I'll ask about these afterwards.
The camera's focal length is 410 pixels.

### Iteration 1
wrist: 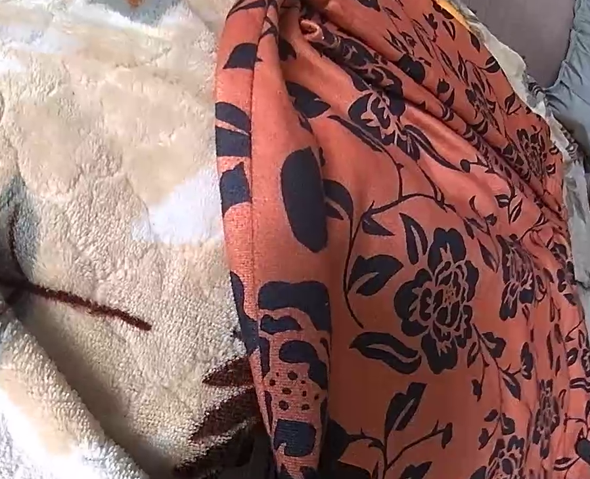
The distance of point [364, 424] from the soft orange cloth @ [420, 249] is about 85 mm.

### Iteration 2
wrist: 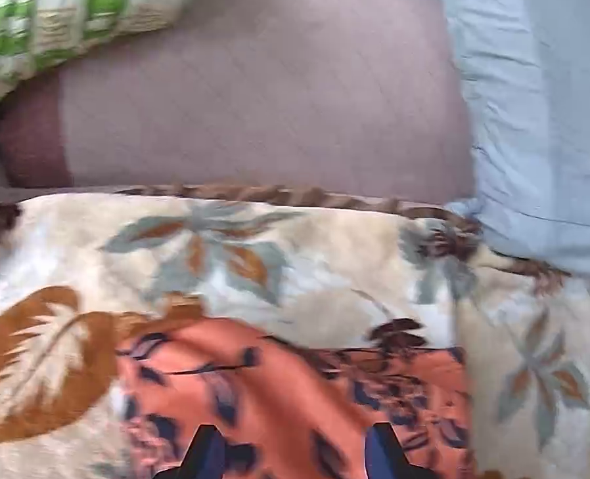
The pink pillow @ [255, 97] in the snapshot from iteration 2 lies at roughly 388 mm from the camera.
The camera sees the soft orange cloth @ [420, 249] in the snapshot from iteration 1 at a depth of 185 mm.
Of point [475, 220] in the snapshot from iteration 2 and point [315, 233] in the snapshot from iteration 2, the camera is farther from point [475, 220] in the snapshot from iteration 2.
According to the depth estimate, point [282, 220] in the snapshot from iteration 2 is 344 mm from the camera.
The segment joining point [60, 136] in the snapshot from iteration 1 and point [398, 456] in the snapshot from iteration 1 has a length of 171 mm.
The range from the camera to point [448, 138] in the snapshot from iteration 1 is 267 mm.
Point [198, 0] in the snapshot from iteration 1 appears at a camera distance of 169 mm.
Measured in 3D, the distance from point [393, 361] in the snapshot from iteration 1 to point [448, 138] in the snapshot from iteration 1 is 176 mm.
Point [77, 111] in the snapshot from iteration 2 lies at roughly 354 mm from the camera.
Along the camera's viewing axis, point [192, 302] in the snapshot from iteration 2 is 322 mm out.
